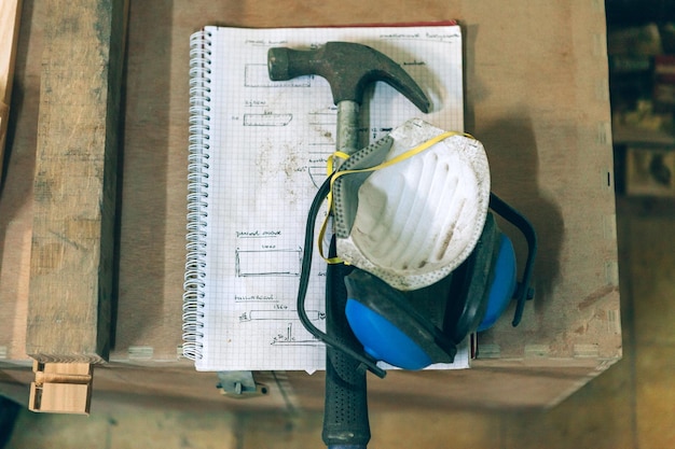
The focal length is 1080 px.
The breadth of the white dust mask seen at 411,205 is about 12.0 centimeters.
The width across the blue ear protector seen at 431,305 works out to 17.9 centimeters.
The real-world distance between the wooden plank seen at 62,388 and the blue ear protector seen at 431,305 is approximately 31.5 centimeters.
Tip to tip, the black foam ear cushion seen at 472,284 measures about 9.9 centimeters.
